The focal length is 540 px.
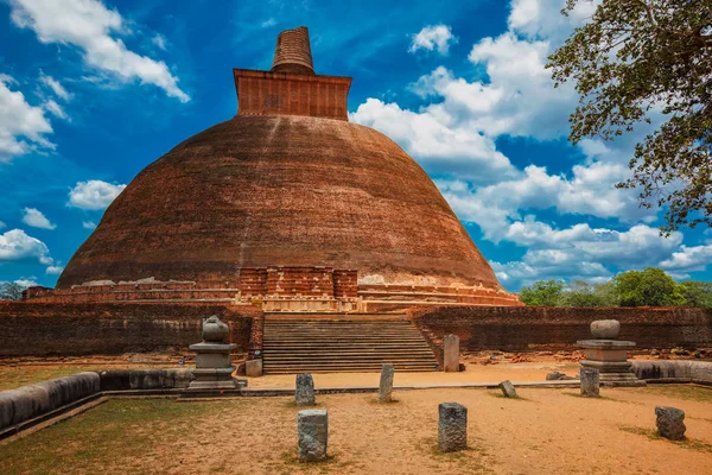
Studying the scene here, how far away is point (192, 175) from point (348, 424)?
64.2ft

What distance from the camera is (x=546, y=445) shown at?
5.62m

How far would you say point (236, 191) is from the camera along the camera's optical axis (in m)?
23.2

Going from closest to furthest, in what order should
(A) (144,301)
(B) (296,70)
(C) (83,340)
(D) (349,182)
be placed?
1. (C) (83,340)
2. (A) (144,301)
3. (D) (349,182)
4. (B) (296,70)

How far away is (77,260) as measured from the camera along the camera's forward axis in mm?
24156

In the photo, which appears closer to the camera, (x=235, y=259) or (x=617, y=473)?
(x=617, y=473)

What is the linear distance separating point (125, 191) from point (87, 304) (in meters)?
13.3

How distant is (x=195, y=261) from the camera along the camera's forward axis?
21.2m

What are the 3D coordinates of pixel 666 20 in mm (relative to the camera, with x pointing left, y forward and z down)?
(-4232, 7391, -2954)

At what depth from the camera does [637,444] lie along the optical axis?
5746 millimetres

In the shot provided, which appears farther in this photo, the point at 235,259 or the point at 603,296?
the point at 603,296

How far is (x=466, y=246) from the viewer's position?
26438mm

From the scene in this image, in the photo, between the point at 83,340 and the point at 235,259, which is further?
the point at 235,259

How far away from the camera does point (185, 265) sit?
69.3ft

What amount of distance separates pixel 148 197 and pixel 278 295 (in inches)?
372

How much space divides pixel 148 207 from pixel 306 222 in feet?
23.7

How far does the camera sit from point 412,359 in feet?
46.3

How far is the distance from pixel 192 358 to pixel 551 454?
10.8 metres

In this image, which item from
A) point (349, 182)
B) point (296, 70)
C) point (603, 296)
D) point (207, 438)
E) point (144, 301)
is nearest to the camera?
point (207, 438)

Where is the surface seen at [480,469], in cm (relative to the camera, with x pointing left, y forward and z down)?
(-109, 477, 204)

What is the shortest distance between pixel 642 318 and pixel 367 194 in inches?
475

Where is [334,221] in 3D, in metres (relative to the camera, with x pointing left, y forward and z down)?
(0.93, 22.86, -0.68)

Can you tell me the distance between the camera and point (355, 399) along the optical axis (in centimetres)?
870
